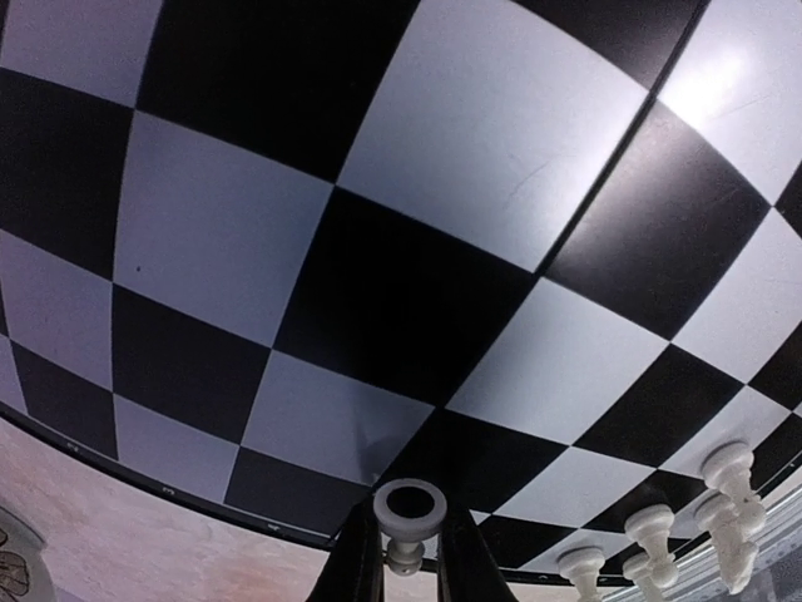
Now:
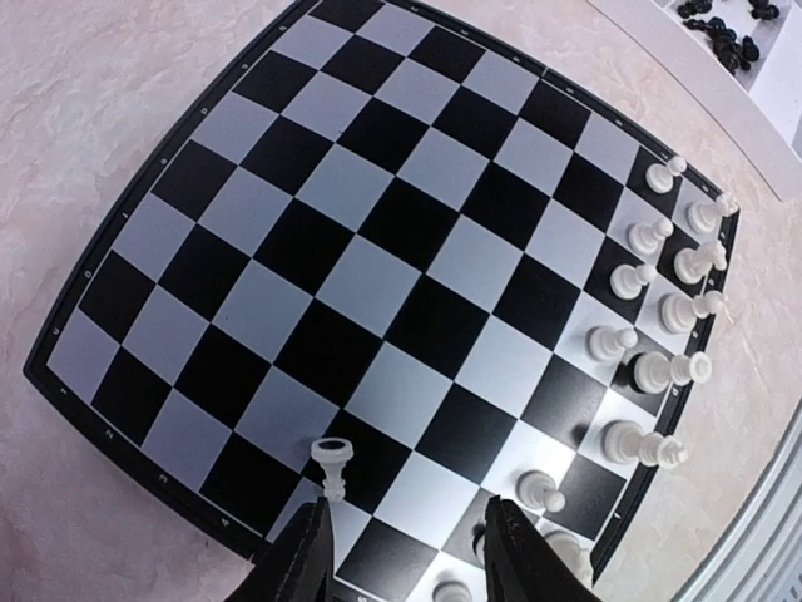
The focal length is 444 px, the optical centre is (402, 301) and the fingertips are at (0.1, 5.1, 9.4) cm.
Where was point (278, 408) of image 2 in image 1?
[308, 414]
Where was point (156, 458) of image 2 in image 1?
[145, 472]
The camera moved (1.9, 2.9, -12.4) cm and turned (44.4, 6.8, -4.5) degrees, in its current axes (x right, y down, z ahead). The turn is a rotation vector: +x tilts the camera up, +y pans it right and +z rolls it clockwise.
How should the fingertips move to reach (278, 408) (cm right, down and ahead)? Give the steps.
In image 1: (308, 414)
Lens distortion: small
With the camera's turn undone = (308, 414) rotated by (-44.4, -6.8, 4.5) degrees = (97, 1036)
Disparity in y = 1036 - 408 = 628 px
Pixels from centre = 1036 - 301 = 735 px
Depth = (focal length * move down - pixels from centre * move ahead) / disparity = (444 * 2.9 - 735 * (-12.4)) / 628 = (1287.6 - (-9114)) / 628 = 10401.6 / 628 = 16.6 cm
Right of the camera: about -4.8 cm
Down from the camera: about 4.2 cm
Offset = (right, down, depth) - fingertips = (-4.8, 4.2, 16.6) - (0.1, 5.1, 9.4) = (-4.9, -0.9, 7.2) cm
Between the fingers? no
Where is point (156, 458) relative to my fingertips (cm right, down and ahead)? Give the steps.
In image 1: (145, 472)
Lens distortion: large, but it has little effect on this depth
With the camera's turn undone = (145, 472) rotated by (-44.4, -6.8, 4.5) degrees = (-411, 1319)
Disparity in y = 1319 - 458 = 861 px
Pixels from centre = 1319 - 301 = 1018 px
Depth = (focal length * move down - pixels from centre * move ahead) / disparity = (444 * 2.9 - 1018 * (-12.4)) / 861 = (1287.6 - (-12623.2)) / 861 = 13910.8 / 861 = 16.2 cm
Right of the camera: about -10.6 cm
Down from the camera: about 6.7 cm
Offset = (right, down, depth) - fingertips = (-10.6, 6.7, 16.2) - (0.1, 5.1, 9.4) = (-10.7, 1.6, 6.8) cm
Between the fingers? no
